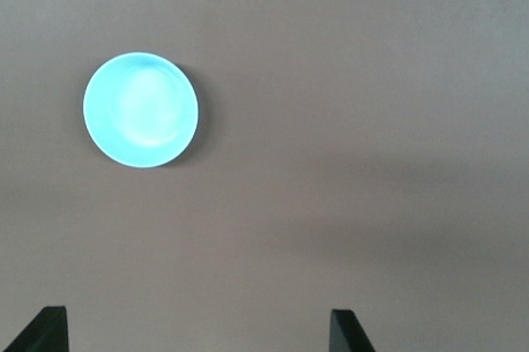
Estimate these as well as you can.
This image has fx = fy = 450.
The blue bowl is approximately 12cm in width.
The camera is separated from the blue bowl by 50cm.
